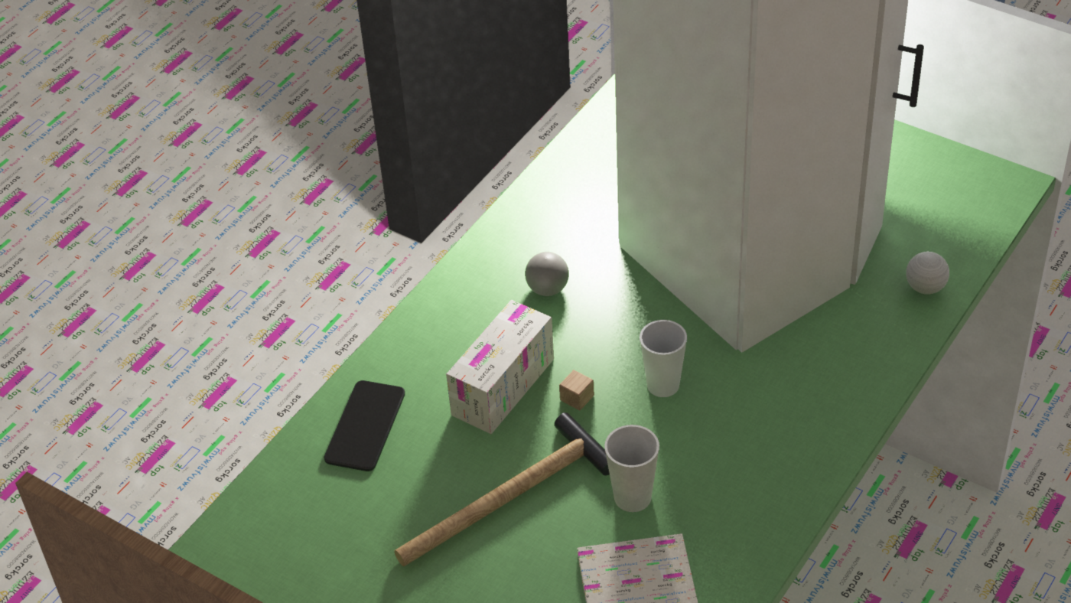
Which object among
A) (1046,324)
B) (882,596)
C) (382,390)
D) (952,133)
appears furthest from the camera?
(1046,324)

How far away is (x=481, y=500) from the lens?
8.450 feet

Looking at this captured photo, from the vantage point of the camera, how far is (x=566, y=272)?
9.311 ft

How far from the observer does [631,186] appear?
281.0 cm

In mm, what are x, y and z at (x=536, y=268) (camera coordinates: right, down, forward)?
(2, -49, 2826)

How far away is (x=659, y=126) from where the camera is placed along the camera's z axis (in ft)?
8.71

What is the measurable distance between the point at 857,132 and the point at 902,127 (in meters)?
0.50

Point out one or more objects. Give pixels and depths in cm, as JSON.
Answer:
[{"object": "ball", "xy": [927, 272], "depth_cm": 279.0}, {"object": "cup", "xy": [663, 356], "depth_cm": 264.3}]

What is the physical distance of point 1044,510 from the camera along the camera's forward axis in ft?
11.59

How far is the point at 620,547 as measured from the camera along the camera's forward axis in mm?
2522

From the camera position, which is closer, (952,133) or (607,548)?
(607,548)

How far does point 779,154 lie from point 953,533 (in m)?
1.24

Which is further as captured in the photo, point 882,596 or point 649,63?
point 882,596

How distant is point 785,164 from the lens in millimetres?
2555

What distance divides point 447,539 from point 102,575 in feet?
1.59

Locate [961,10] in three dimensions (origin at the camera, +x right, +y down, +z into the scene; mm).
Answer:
(646, -441, 2888)

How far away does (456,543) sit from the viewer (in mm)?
2559

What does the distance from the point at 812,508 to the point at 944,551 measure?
997 mm
